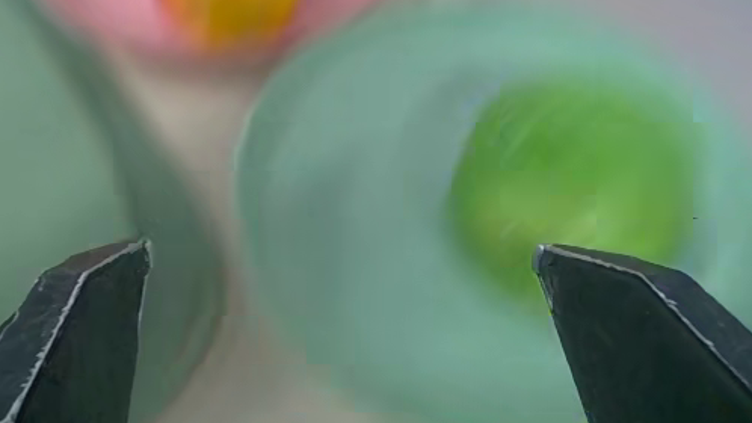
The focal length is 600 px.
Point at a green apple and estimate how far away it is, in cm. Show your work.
Location: (570, 188)
Endpoints: (450, 194), (690, 194)
Apparent size = 690 - 450 = 240 px
Actual size ≈ 9.1 cm
Distance from the camera = focal length · actual size / apparent size = 600 · 9.1 / 240 = 22.8 cm
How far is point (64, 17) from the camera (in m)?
0.279
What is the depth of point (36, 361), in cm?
6.3
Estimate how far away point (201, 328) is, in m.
0.204
